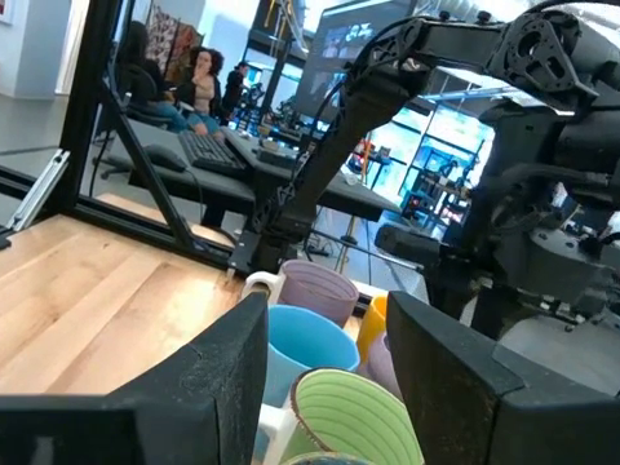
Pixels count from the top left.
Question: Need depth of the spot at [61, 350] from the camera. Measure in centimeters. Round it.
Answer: 40 centimeters.

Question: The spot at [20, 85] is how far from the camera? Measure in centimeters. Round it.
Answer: 401 centimeters.

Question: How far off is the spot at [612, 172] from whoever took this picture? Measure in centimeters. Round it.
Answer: 27 centimeters.

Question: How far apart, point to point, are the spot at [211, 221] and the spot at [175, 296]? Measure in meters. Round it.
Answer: 0.43 meters.

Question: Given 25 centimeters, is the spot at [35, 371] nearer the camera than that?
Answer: No.

